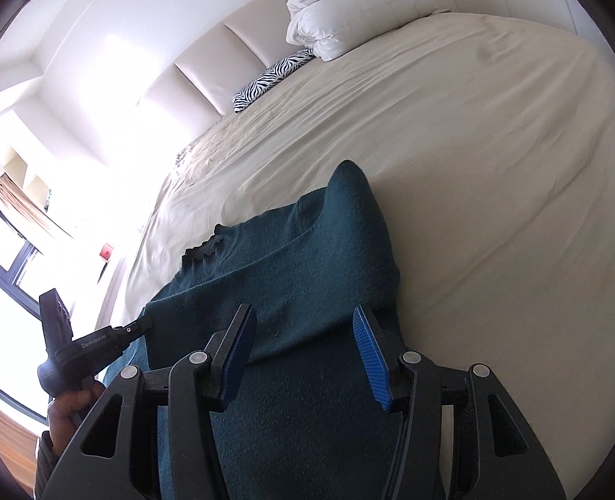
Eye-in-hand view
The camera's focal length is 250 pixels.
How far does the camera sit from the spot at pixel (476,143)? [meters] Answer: 0.204 meters.
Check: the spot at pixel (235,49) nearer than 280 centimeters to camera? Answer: yes
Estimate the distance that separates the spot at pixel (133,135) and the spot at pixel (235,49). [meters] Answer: Straight line: 1.243 meters.
